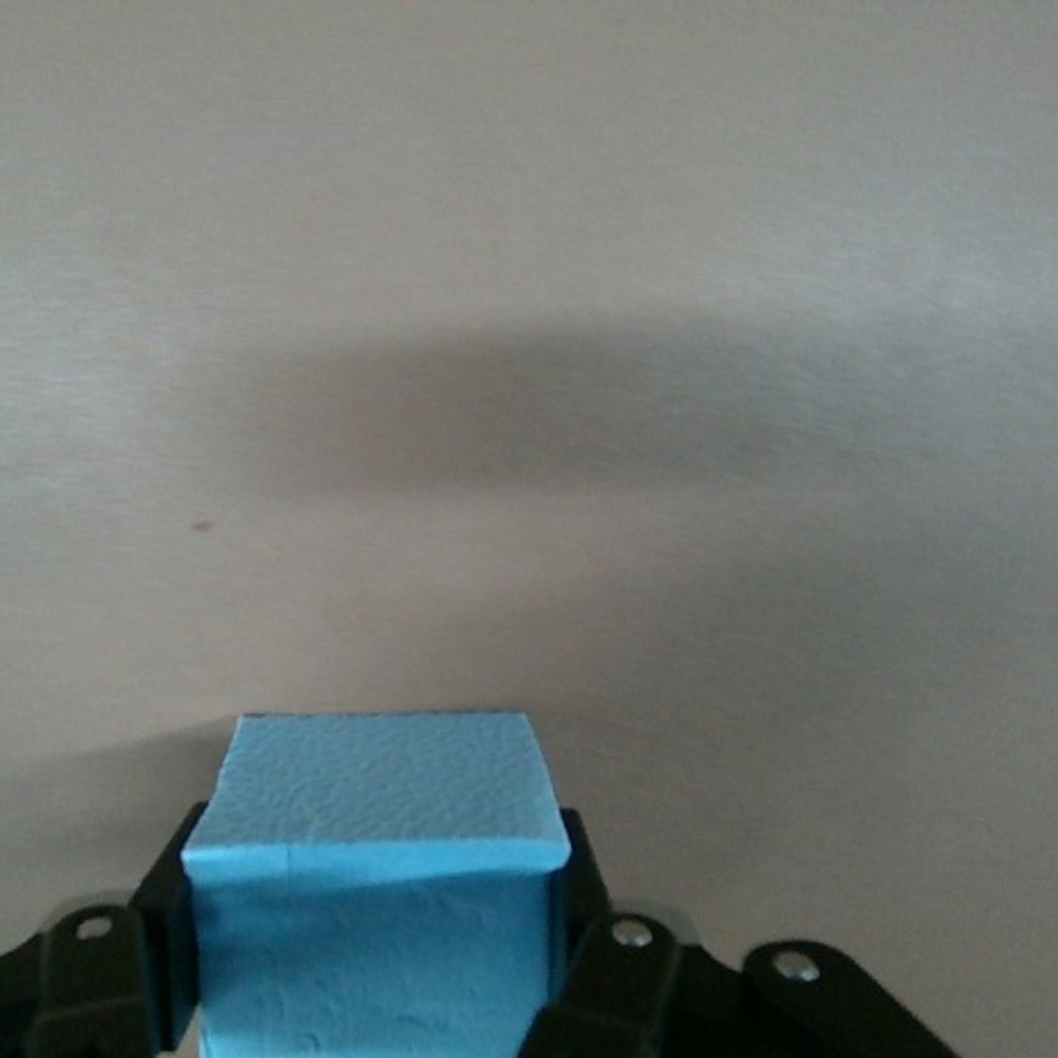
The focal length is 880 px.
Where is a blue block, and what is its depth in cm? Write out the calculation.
Location: (374, 855)
Edge pixels: (193, 900), (551, 900)
Span in pixels = 551 - 193 = 358 px
True span ≈ 5.4 cm
Depth = focal length * true span / span in pixels = 880 * 5.4 / 358 = 13.3 cm
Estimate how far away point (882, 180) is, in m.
0.166
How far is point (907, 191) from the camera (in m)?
0.167
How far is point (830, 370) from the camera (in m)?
0.171
